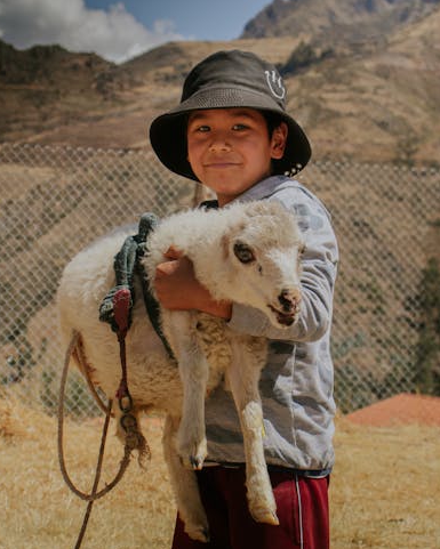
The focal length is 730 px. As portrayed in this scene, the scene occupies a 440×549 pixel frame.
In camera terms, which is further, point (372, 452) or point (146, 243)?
point (372, 452)

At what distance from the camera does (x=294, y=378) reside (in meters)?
1.77

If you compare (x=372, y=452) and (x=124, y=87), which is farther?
(x=124, y=87)

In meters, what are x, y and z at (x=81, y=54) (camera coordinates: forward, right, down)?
(43.39, -8.21, -13.10)

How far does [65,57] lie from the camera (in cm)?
4207

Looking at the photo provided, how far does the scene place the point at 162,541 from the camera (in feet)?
12.8

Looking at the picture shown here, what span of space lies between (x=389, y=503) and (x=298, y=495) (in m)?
3.09

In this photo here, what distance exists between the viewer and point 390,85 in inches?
1348

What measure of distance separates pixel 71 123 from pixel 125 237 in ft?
117

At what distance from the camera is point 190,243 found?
1755mm

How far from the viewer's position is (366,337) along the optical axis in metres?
14.0

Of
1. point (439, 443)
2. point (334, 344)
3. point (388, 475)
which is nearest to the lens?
point (388, 475)

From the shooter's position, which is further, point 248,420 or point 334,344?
point 334,344

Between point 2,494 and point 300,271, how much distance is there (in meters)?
3.48

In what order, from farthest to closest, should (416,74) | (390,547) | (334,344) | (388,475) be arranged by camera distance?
(416,74) > (334,344) > (388,475) > (390,547)

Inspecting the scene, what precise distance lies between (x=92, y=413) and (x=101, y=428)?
139cm

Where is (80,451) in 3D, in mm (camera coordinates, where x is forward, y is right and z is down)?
(5380, -1032, 1312)

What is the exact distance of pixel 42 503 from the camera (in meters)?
4.34

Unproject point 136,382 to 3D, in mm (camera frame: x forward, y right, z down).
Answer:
(1765, -202, 263)

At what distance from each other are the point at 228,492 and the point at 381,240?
16.7 m

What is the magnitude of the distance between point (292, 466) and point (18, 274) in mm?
11787

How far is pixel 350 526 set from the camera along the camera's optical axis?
4168 millimetres

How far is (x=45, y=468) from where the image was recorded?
4.98 metres
